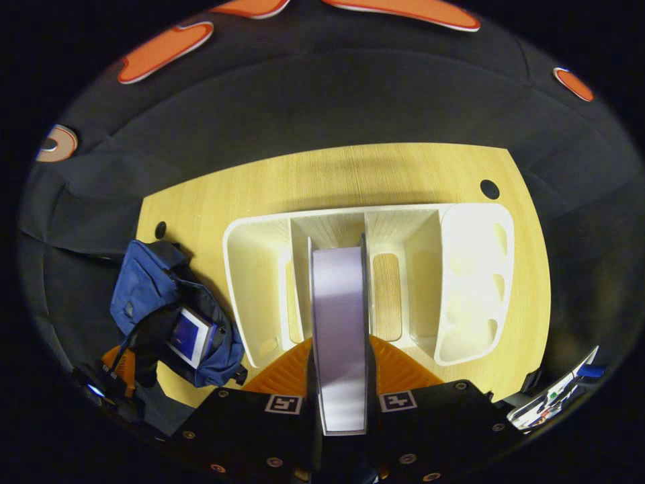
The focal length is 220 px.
[request] Please report the distance between the lens and pixel (448, 209). (in mm)
[reply] Close to 207 mm.
[request] What is the direct line distance between pixel (448, 209) and pixel (433, 351), in mm?
[reply] Estimated: 198 mm.
[request] Is pixel (403, 212) less than 300 mm from the camera?
[reply] Yes
[request] Determine the distance from pixel (403, 212) to pixel (220, 144). (in mm)
[reply] That's roughly 376 mm.
[request] how much further back is pixel (220, 144) compared to pixel (453, 314)
(in mm)
[reply] Pixel (220, 144) is farther by 151 mm.
[request] the depth at pixel (239, 189), in mm?
[reply] I'd estimate 486 mm.
